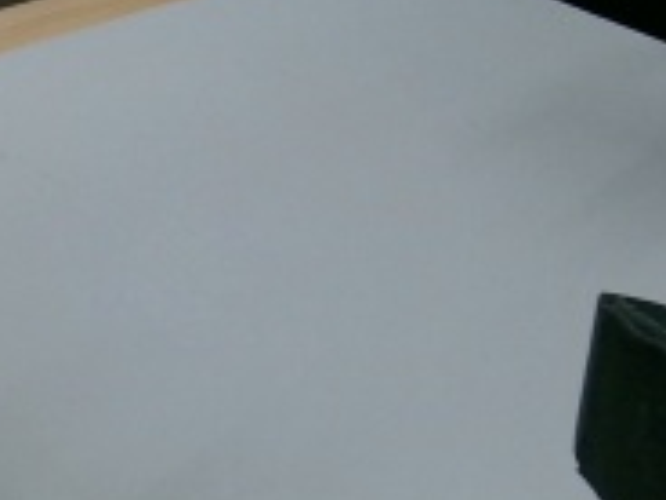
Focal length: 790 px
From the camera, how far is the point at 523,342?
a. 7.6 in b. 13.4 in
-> b. 13.4 in
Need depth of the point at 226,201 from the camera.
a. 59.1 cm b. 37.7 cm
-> b. 37.7 cm
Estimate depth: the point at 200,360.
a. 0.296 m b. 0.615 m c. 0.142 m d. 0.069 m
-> a. 0.296 m
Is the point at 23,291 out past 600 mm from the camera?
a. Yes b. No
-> b. No
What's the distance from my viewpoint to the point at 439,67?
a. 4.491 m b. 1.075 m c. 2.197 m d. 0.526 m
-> d. 0.526 m
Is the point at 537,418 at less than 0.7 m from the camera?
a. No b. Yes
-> b. Yes
